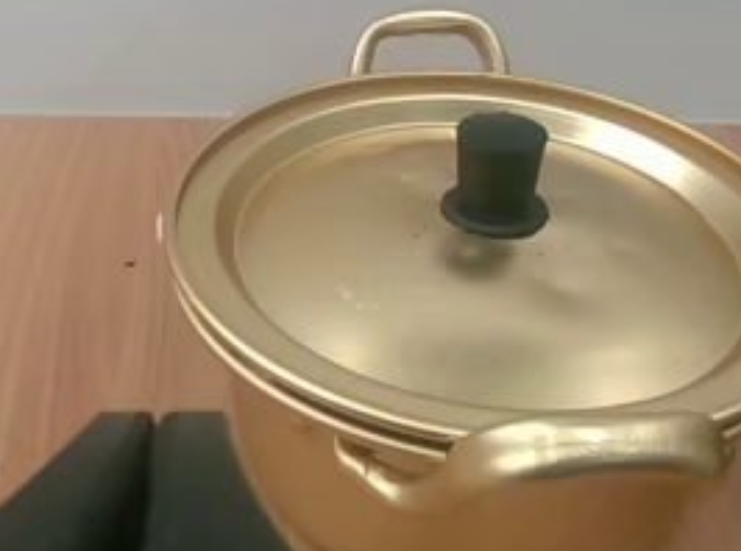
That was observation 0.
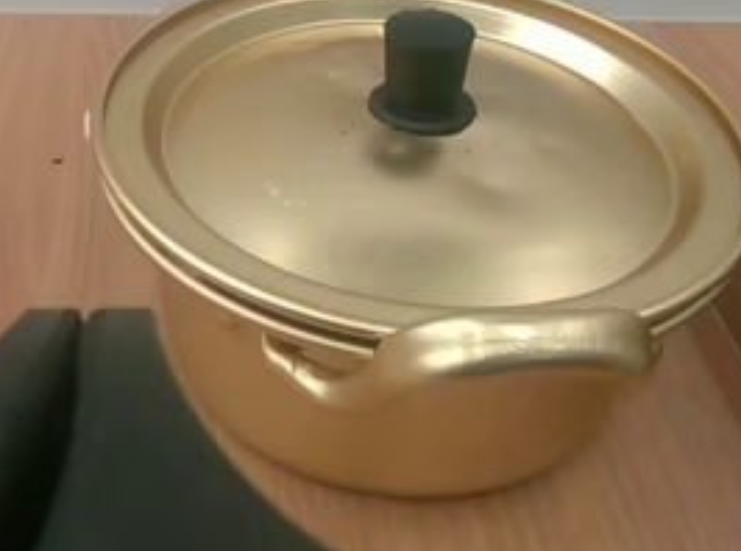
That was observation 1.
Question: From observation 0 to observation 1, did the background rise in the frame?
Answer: Yes

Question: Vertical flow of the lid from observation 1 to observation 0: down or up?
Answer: Down

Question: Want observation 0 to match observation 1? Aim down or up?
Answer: Down

